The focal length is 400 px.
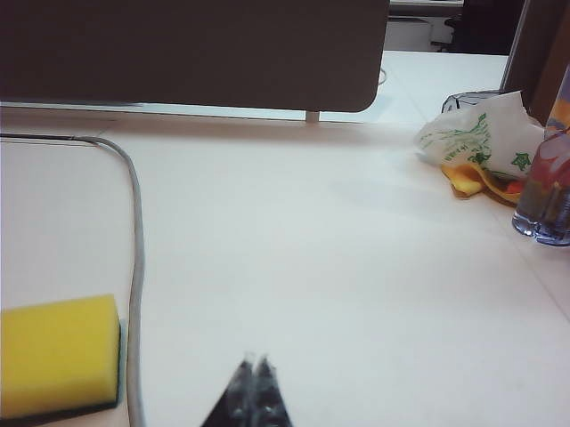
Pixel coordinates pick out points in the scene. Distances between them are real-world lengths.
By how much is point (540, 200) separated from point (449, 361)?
0.668ft

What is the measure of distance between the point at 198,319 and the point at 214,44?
16.83 inches

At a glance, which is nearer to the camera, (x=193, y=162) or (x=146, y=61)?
(x=193, y=162)

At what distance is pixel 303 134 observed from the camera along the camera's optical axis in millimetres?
623

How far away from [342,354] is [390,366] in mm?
32

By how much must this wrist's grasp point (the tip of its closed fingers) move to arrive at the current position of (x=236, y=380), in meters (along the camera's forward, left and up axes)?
(0.158, 0.025, -0.068)

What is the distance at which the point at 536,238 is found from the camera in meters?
0.39

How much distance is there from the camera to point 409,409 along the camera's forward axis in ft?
0.79

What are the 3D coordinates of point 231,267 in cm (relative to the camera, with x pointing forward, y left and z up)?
(35.0, 5.1, -4.8)

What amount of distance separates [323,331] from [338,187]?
0.22 metres

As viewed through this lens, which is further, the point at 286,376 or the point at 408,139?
the point at 408,139

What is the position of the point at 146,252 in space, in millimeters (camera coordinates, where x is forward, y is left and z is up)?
(368, 130, -36)

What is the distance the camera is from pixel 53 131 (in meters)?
0.63

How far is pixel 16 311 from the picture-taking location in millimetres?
264

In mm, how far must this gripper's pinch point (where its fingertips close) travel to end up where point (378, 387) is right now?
183

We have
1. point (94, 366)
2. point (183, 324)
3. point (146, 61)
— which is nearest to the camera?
point (94, 366)

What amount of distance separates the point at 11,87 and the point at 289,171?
0.48 metres

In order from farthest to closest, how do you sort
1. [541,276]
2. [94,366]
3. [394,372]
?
[541,276] > [394,372] > [94,366]

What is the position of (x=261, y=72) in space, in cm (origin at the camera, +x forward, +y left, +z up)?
(60.2, 4.3, 20.7)

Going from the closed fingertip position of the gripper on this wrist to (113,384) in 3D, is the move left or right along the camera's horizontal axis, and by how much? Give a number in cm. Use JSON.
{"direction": "left", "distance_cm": 9.2}

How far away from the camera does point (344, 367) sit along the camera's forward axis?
0.26 metres

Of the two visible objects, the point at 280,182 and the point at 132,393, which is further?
the point at 280,182

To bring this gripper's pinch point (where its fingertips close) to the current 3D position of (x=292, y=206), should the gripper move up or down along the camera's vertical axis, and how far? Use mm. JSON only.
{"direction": "up", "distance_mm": 43}

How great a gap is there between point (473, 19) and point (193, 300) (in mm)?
2558

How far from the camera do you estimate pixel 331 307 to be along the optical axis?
1.016 feet

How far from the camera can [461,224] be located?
410mm

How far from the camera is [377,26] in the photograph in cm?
55.8
